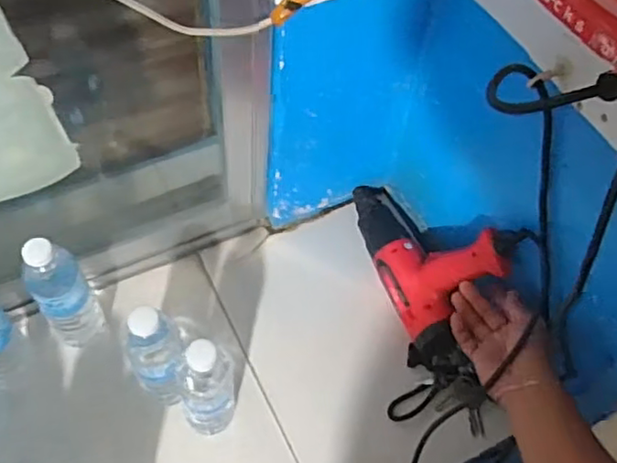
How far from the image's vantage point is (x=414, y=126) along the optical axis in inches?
33.80

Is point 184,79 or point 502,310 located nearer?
point 502,310

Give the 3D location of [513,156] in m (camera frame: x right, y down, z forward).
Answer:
(0.225, -0.082, 0.688)

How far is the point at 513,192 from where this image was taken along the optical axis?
0.71 metres

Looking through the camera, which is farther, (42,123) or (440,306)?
(440,306)

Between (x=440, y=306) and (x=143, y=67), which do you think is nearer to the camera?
(x=440, y=306)

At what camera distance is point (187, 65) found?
1002mm

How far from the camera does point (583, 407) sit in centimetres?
68.5

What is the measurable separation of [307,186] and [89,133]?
332 millimetres

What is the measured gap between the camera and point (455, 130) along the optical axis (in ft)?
2.55

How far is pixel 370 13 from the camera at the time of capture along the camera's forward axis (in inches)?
27.79

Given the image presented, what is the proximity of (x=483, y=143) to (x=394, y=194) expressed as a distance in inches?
11.01

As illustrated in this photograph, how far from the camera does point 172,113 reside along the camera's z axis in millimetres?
1045

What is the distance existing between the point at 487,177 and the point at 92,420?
22.66 inches

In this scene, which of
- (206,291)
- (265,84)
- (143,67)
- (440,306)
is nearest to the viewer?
(265,84)

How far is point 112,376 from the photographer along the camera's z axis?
80.0 centimetres

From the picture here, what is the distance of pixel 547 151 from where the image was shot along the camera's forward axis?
2.042 ft

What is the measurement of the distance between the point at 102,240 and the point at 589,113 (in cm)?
61.4

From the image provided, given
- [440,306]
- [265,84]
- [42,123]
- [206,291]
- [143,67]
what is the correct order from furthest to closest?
[143,67], [206,291], [440,306], [265,84], [42,123]

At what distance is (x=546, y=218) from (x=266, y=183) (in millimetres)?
376

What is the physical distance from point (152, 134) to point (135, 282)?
0.944 ft

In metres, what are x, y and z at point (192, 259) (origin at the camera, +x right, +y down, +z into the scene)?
(-0.171, 0.041, 0.924)

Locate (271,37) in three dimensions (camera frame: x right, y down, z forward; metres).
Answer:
(-0.040, -0.207, 0.665)
